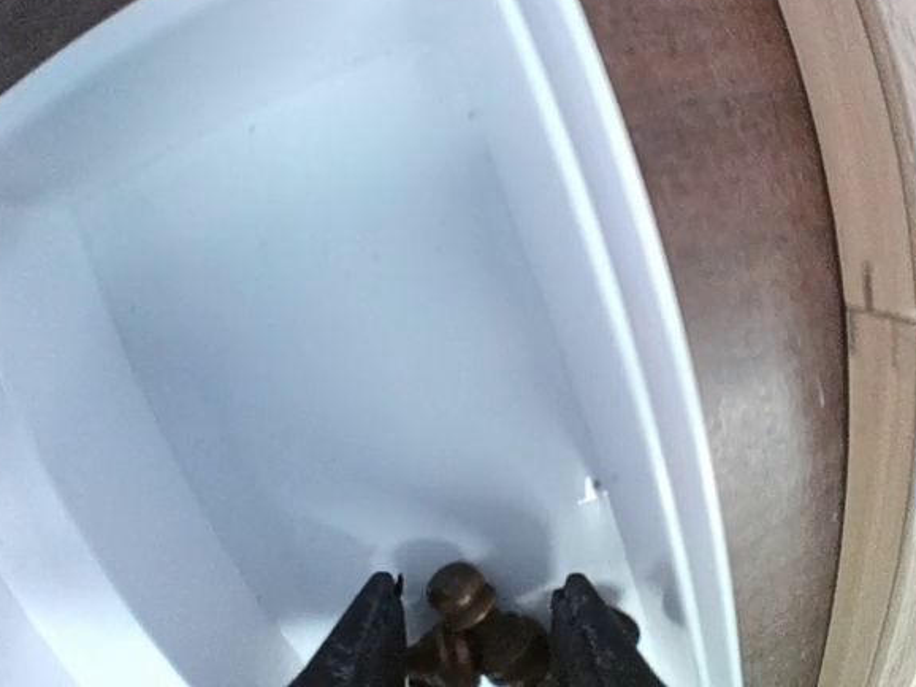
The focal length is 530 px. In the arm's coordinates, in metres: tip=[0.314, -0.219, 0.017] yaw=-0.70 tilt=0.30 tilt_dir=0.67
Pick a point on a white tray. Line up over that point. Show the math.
White tray: at (316, 314)
Where the gripper would land: (478, 596)
Gap right in the image ≈ -0.027 m
Gap up in the image ≈ 0.054 m
Image right, in the arm's axes = (cos(yaw), sin(yaw)) = (cos(-0.70), sin(-0.70)) = (0.765, -0.644)
Image up, in the arm's axes = (-sin(yaw), cos(yaw)) = (0.644, 0.765)
Move = gap right × image right + gap up × image up = -0.027 × (0.765, -0.644) + 0.054 × (0.644, 0.765) = (0.014, 0.059) m
New position = tip + move = (0.314, -0.219) + (0.014, 0.059) = (0.328, -0.160) m
Length of the move = √(0.014² + 0.059²) = 0.061 m
Lined up already (within 0.02 m)? 0.061 ≥ 0.02, so no
